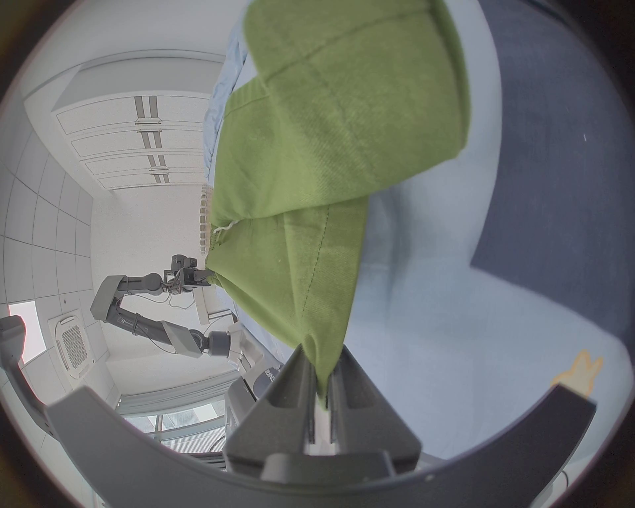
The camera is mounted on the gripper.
Depth-wise, which is further back, point (208, 392) or point (472, 241)? Reply in plain English. I think point (208, 392).
Between point (389, 368) and point (173, 243), which is nearer the lens? Reply in plain English. Point (389, 368) is closer.
Of point (417, 302) and point (174, 158), which has the smaller depth? Reply in plain English. Point (417, 302).
Say the depth of point (402, 292). Reply in plain English. It's 3.7 inches away.
Point (472, 241) and point (402, 292): distance? Reply in plain English. I'd say 1.9 inches.
